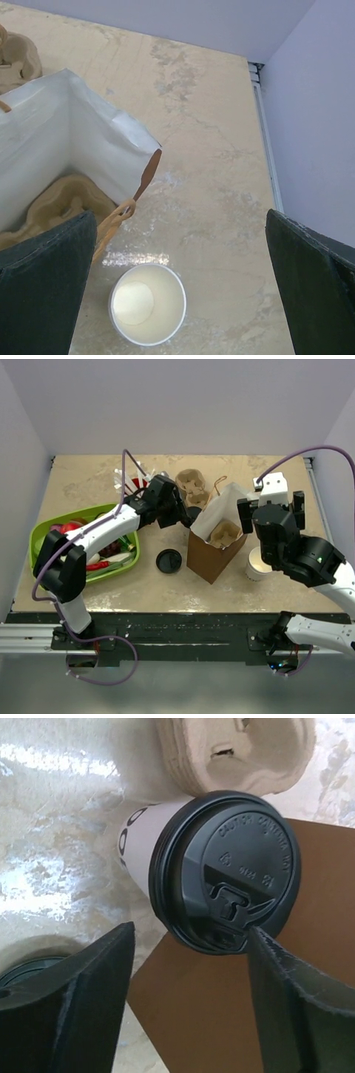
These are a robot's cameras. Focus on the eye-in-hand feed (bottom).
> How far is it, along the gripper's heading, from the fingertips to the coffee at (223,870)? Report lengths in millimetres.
23 mm
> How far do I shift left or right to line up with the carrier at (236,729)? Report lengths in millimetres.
right 31 mm
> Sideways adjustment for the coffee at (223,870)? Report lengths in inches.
right 0.6 in
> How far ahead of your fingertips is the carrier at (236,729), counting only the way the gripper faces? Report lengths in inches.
6.5 in
